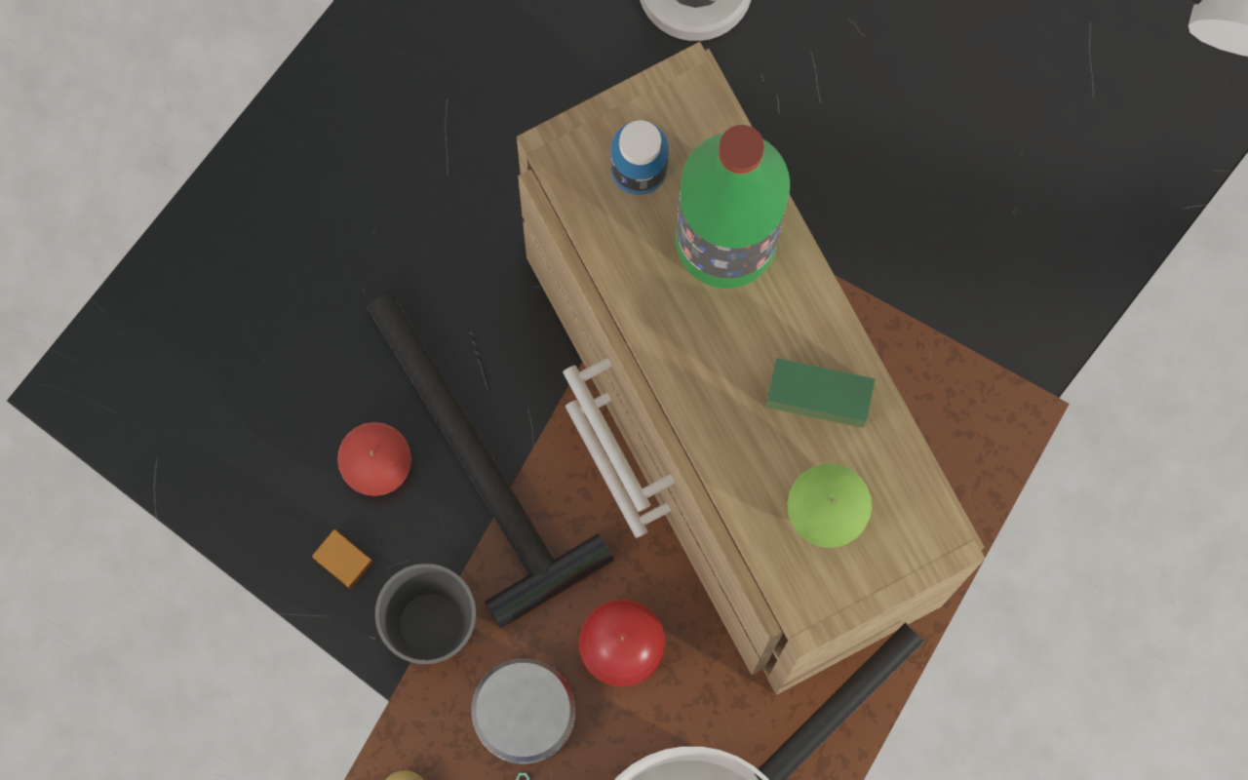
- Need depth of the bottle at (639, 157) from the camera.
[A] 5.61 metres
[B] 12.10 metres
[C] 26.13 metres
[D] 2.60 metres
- D
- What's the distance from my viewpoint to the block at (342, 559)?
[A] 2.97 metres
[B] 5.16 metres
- A
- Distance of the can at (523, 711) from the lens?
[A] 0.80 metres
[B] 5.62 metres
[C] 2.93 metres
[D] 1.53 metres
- C
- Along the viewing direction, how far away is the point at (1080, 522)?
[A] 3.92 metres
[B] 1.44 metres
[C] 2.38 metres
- A
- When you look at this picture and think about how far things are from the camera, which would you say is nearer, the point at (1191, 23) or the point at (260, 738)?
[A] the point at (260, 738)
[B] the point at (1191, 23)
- B
